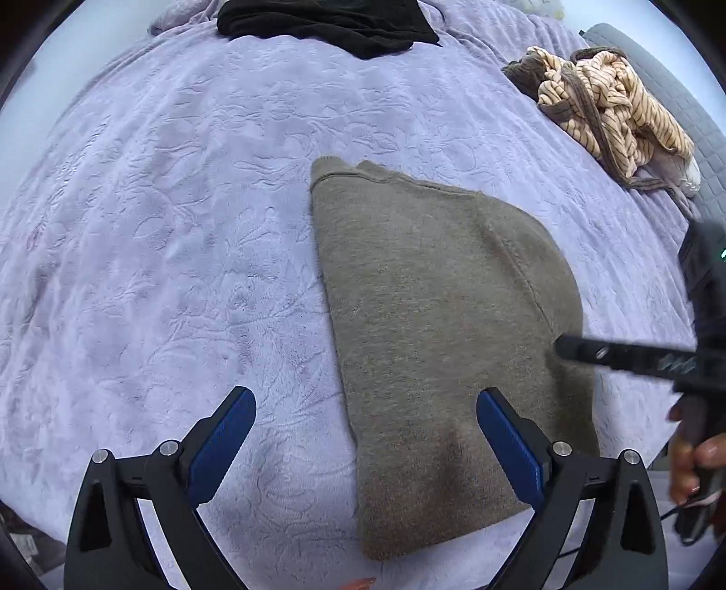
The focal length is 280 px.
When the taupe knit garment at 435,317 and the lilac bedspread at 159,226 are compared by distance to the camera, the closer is the taupe knit garment.
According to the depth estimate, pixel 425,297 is 16.8 cm from the camera.
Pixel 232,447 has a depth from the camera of 8.5 cm.
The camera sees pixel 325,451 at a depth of 16.2 cm.
